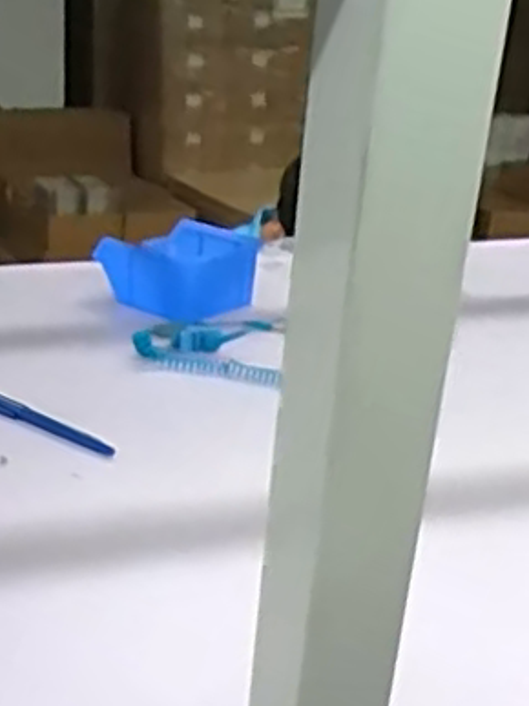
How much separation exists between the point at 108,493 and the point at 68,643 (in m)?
0.151

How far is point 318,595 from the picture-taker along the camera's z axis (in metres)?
0.372

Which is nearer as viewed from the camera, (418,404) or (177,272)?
(418,404)

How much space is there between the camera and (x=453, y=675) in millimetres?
726

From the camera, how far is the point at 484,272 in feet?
4.429

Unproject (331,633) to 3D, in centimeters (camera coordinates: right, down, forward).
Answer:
(2.4, 10.1, 37.9)

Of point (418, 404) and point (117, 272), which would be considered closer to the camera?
point (418, 404)

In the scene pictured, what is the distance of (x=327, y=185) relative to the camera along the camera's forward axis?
0.342 metres

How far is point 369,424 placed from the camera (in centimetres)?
35.3

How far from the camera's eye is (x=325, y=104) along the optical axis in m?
0.345

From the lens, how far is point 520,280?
52.91 inches

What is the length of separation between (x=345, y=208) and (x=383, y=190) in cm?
1.3

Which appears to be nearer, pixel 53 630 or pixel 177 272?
pixel 53 630

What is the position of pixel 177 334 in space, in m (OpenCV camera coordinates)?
(-0.082, -0.016, 1.010)

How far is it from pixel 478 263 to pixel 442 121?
1075mm

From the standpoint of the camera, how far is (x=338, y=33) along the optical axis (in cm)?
33.2

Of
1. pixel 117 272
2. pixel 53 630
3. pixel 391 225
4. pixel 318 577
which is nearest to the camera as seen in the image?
pixel 391 225

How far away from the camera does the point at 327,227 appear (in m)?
0.343

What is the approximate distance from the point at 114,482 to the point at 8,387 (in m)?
0.204

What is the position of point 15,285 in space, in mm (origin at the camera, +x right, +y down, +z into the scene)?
(-262, -71, 1115)

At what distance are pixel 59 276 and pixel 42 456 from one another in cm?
39.7

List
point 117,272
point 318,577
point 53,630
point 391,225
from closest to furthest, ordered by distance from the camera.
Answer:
point 391,225 < point 318,577 < point 53,630 < point 117,272

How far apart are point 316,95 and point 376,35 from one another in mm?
38
